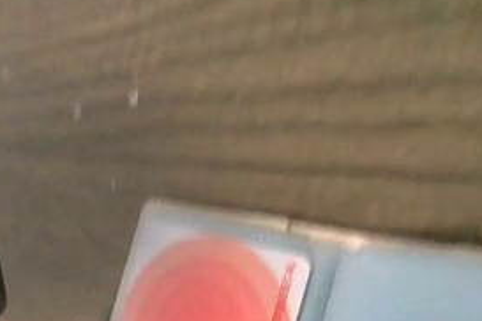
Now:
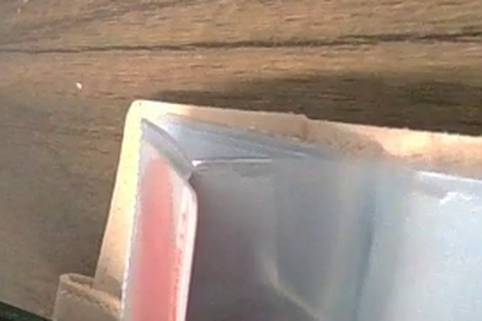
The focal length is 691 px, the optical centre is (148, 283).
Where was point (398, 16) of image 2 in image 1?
[334, 158]
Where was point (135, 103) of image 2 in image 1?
[149, 198]
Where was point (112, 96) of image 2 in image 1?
[135, 196]
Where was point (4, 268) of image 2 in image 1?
[38, 320]
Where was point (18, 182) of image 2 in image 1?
[56, 254]
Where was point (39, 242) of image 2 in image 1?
[70, 300]
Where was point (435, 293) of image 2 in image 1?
out of view
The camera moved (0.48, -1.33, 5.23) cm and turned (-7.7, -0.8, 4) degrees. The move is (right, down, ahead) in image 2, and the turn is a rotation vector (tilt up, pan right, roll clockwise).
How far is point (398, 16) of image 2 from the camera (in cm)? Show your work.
In image 1: (334, 158)
Lens distortion: small
With the camera's turn undone = (334, 158) rotated by (7.7, 0.8, -4) degrees = (338, 45)
Disparity in x = 338 − 398 = -60 px
Pixels from centre = 338 − 148 = 190 px
Depth = (focal length × move right − pixels from centre × move ahead) / disparity = (691 × 0.48 − 190 × 5.23) / (-60) = (331.68 − 993.7) / (-60) = -662.02 / (-60) = 11.0 cm
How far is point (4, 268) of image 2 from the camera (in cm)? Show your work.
In image 1: (38, 320)
Lens distortion: small
With the camera's turn undone = (38, 320) rotated by (7.7, 0.8, -4) degrees = (47, 234)
Disparity in x = 47 − 4 = 43 px
Pixels from centre = 47 − 148 = -101 px
Depth = (focal length × move right − pixels from centre × move ahead) / disparity = (691 × 0.48 − (-101) × 5.23) / 43 = (331.68 − (-528.23)) / 43 = 859.91 / 43 = 20.0 cm
